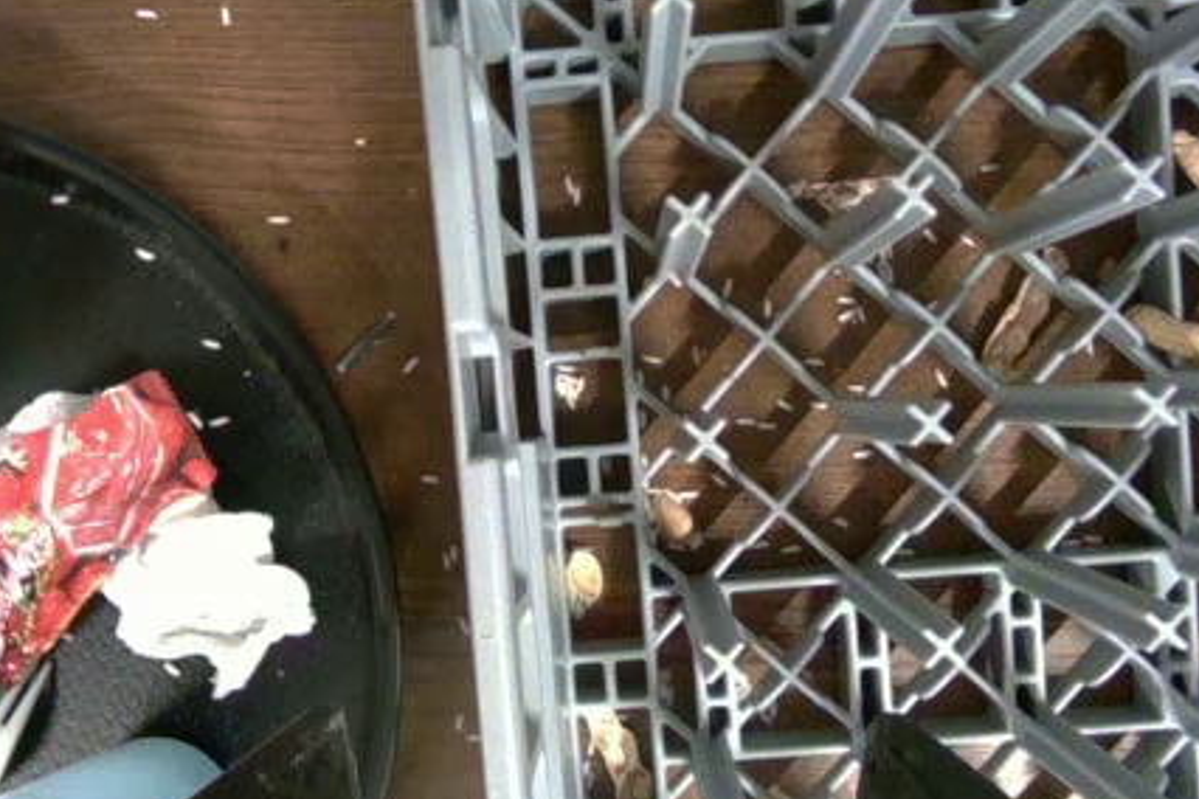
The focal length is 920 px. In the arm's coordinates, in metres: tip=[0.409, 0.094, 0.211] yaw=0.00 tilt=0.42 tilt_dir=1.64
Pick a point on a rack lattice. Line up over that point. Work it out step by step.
Rack lattice: at (966, 341)
Spot straight below the gripper: (613, 528)
Error right in the image: about 0.117 m
Error up in the image: about 0.062 m
Image right, in the arm's axes = (cos(yaw), sin(yaw)) = (cos(0.00), sin(0.00)) = (1.000, 0.000)
Image up, in the arm's axes = (-sin(yaw), cos(yaw)) = (0.000, 1.000)
Move = error right * image right + error up * image up = 0.117 * (1.000, 0.000) + 0.062 * (0.000, 1.000) = (0.117, 0.062) m
New position = tip + move = (0.409, 0.094) + (0.117, 0.062) = (0.526, 0.156) m
Length of the move = sqrt(0.117^2 + 0.062^2) = 0.132 m
Lined up before moving (within 0.02 m)? 0.132 >= 0.02, so no
